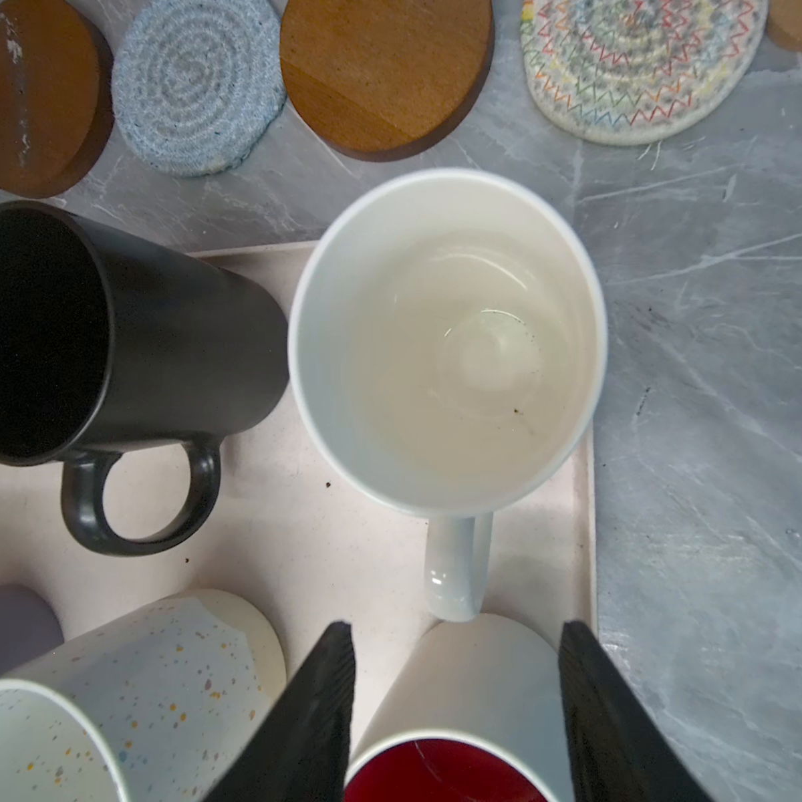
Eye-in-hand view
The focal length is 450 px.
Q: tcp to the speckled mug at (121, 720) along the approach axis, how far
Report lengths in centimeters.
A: about 2.5 centimeters
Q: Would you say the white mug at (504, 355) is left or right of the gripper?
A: right
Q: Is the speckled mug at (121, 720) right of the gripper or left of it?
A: left
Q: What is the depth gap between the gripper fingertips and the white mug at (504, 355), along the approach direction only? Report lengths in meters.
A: about 0.132 meters
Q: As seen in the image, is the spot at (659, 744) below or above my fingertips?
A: below
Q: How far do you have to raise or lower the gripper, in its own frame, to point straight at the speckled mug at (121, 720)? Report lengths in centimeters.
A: 7.0 centimeters down
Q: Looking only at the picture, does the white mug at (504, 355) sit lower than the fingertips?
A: no
